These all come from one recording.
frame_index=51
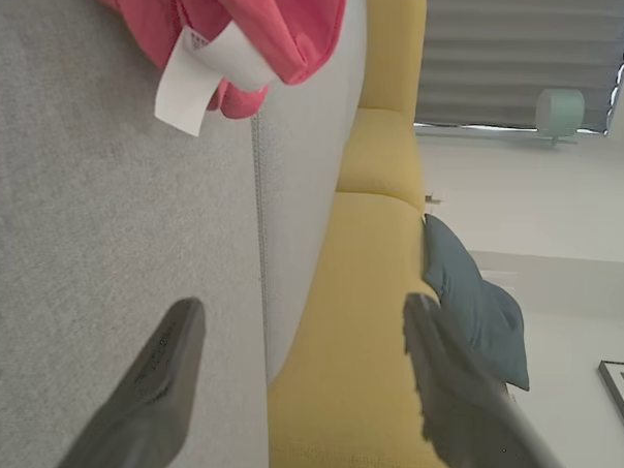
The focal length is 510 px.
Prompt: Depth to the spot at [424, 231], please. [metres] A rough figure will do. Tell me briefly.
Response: 1.6 meters or so.

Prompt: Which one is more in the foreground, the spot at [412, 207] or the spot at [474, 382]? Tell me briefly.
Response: That would be the spot at [474, 382].

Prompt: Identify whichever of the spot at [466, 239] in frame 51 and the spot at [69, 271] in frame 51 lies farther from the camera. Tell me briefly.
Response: I'd go with the spot at [466, 239] in frame 51.

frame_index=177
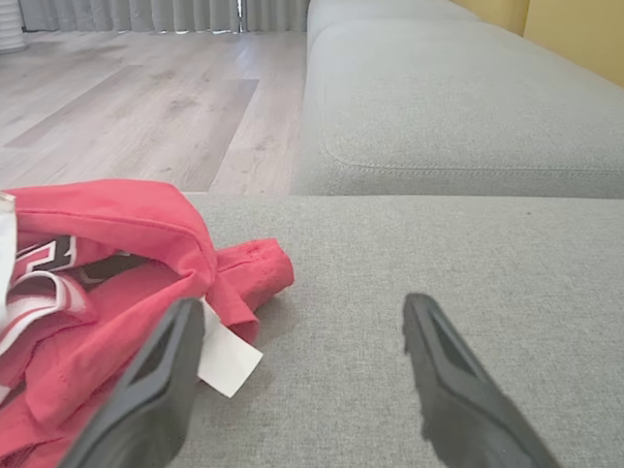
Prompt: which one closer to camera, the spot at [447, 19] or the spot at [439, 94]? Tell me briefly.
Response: That would be the spot at [439, 94].

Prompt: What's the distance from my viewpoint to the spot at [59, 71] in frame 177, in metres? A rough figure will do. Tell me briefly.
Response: It's 2.5 meters away.

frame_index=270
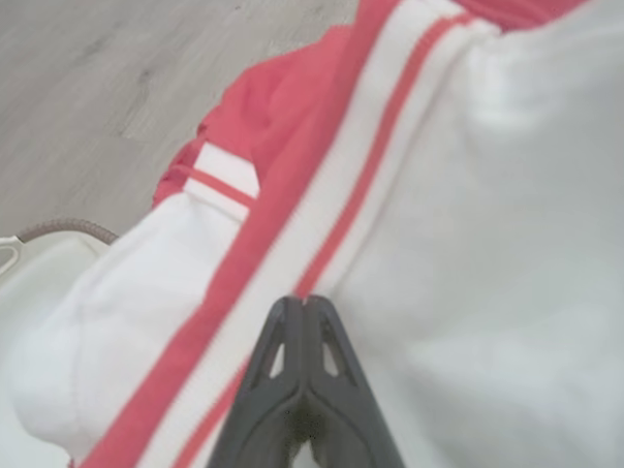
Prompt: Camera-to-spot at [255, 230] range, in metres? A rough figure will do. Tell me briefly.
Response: Roughly 0.1 meters.

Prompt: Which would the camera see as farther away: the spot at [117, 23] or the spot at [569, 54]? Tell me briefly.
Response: I think the spot at [117, 23].

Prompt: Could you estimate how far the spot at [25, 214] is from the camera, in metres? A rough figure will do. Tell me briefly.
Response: About 0.7 meters from the camera.

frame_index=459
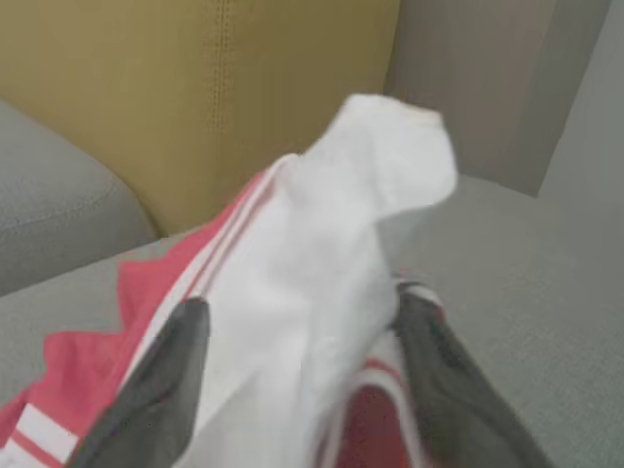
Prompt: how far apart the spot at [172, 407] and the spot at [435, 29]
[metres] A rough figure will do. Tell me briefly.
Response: 0.6 meters or so.

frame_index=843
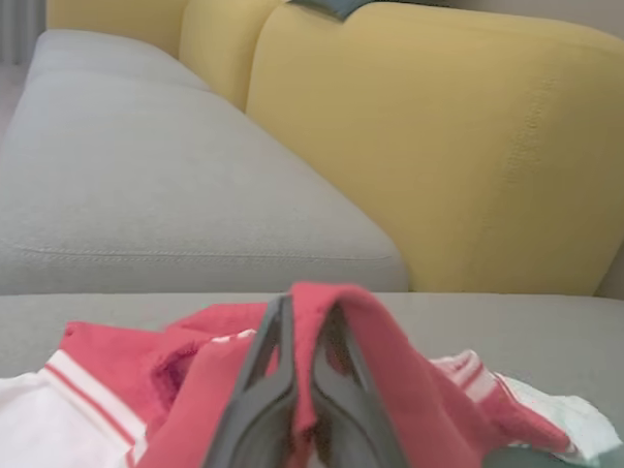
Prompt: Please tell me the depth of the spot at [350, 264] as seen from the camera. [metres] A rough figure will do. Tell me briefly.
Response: The depth is 0.7 meters.

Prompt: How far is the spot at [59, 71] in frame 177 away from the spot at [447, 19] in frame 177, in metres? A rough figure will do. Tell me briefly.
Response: Somewhere around 2.0 meters.

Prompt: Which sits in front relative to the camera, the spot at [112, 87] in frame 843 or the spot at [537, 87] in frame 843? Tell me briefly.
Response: the spot at [537, 87] in frame 843

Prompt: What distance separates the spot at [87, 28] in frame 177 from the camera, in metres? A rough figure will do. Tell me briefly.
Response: The spot at [87, 28] in frame 177 sits about 3.6 meters away.

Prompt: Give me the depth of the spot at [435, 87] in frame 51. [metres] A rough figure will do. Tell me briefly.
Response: Estimated at 3.7 meters.

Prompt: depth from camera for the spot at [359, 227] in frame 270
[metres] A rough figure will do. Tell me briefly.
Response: It's roughly 0.1 meters from the lens.

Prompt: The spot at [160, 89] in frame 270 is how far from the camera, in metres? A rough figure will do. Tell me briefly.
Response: 0.9 meters from the camera.

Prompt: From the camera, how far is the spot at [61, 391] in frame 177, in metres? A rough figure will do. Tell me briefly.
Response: 0.2 meters or so.

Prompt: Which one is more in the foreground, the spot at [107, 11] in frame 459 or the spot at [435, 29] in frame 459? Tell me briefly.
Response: The spot at [107, 11] in frame 459, I think.

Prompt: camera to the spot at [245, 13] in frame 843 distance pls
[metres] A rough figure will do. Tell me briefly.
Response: Estimated at 1.7 meters.

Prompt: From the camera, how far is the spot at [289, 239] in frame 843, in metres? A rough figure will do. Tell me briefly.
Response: The depth is 0.6 meters.

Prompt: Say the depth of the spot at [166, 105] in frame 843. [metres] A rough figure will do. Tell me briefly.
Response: The depth is 1.1 meters.

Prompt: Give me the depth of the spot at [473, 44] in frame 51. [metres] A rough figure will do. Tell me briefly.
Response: Around 3.6 meters.

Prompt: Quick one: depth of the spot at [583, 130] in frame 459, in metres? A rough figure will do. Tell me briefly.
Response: 0.7 meters from the camera.

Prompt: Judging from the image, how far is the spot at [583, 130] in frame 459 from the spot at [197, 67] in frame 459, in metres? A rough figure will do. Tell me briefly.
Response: 0.6 meters or so.

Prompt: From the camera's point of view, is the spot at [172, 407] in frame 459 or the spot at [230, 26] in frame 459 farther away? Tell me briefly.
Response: The spot at [230, 26] in frame 459 is deeper.

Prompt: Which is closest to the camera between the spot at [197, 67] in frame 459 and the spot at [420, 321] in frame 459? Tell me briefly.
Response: I'd say the spot at [420, 321] in frame 459.

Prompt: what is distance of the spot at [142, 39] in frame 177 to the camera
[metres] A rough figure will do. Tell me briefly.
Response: Close to 3.3 meters.

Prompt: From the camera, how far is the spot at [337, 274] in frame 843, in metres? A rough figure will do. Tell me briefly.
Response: Around 0.7 meters.

